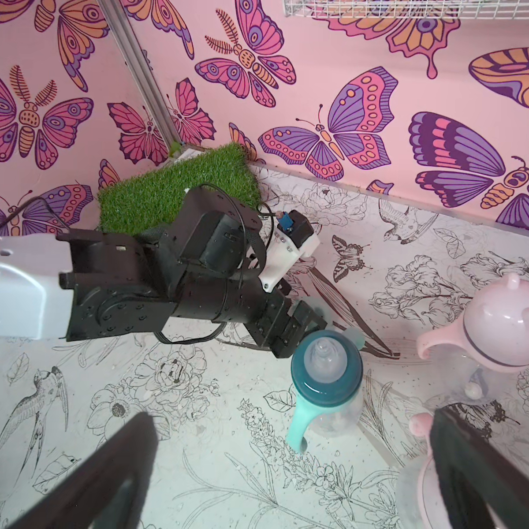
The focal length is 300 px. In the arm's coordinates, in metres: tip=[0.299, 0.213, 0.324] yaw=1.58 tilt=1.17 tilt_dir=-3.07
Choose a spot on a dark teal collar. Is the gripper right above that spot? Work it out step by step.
Dark teal collar: at (323, 389)
Spot straight below the gripper: (334, 503)
Gap right in the picture ≈ 0.002 m
Gap up in the picture ≈ 0.067 m
Picture right, in the arm's axes = (cos(yaw), sin(yaw)) = (cos(1.58), sin(1.58)) = (-0.009, 1.000)
Picture up, in the arm's axes = (-sin(yaw), cos(yaw)) = (-1.000, -0.009)
Move = gap right * picture right + gap up * picture up = 0.002 * (-0.009, 1.000) + 0.067 * (-1.000, -0.009) = (-0.067, 0.001) m
New position = tip + move = (0.299, 0.213) + (-0.067, 0.001) = (0.232, 0.214) m
Length of the move = sqrt((-0.067)^2 + 0.001^2) = 0.067 m
Lined up (within 0.02 m)? 0.067 >= 0.02, so no
